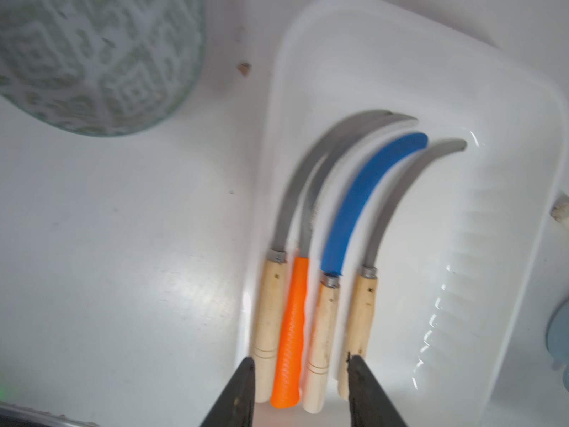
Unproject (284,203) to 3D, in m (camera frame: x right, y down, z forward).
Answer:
(0.001, -0.008, 0.222)

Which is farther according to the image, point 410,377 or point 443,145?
point 410,377

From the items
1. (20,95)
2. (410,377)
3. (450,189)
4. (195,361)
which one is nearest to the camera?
(20,95)

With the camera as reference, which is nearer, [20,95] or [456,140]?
[20,95]

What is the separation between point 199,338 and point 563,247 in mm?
456

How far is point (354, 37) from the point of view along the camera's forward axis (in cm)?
16.2

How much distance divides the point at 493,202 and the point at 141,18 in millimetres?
332

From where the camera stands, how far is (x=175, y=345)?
0.724ft

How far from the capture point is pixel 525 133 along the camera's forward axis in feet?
0.679

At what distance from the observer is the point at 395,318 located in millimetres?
269

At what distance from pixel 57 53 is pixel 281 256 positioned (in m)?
0.206

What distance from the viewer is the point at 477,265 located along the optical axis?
0.791 feet

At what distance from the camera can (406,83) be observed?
199 millimetres

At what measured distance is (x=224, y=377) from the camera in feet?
0.767

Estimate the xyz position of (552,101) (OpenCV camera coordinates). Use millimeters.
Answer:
(202, -79, 182)

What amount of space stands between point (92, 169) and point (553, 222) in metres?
0.495

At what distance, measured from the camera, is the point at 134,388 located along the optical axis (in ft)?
0.716
